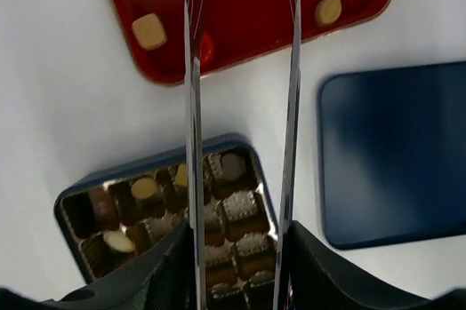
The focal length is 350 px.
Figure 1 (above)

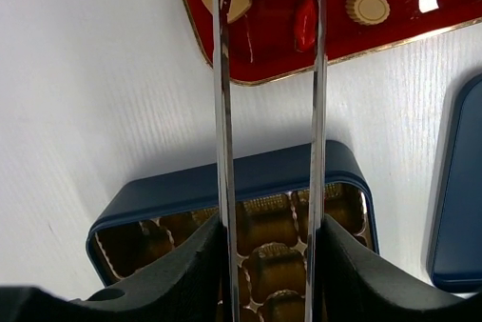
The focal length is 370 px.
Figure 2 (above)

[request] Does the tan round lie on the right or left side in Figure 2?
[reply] Right.
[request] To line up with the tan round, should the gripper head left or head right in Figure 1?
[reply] Left.
